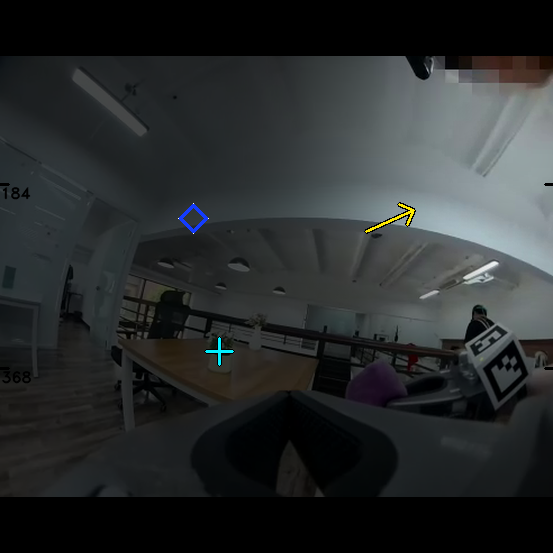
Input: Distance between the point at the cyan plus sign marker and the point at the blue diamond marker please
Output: approx. 2.33 metres
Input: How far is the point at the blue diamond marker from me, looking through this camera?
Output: approx. 2.39 metres
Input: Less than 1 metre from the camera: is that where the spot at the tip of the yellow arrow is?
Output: nope
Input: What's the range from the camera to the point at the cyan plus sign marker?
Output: approx. 0.65 metres
